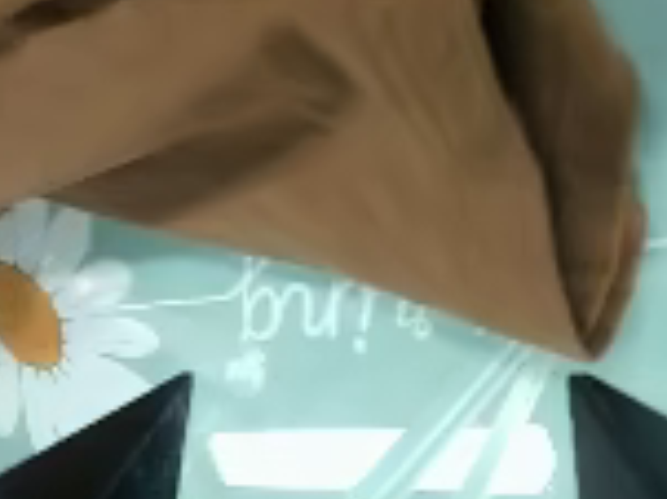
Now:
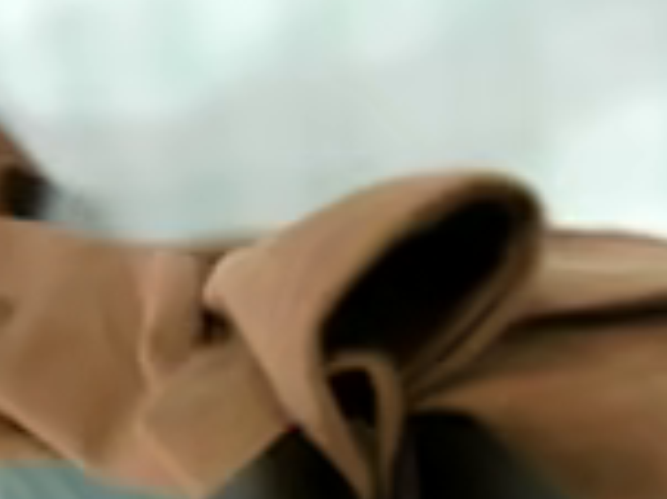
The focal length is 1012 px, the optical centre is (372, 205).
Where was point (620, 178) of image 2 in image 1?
out of view
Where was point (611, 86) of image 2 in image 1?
out of view
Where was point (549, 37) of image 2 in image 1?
out of view
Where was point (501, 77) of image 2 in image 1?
out of view
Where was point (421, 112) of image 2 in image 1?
out of view
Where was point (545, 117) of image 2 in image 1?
out of view
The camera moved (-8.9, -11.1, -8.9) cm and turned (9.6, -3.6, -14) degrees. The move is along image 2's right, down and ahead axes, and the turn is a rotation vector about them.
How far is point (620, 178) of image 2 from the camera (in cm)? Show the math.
Match in image 1: out of view, so can't triangulate
Depth by eye ≈ 32.1 cm
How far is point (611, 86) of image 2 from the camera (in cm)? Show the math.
Match in image 1: out of view, so can't triangulate
Depth by eye ≈ 31.5 cm
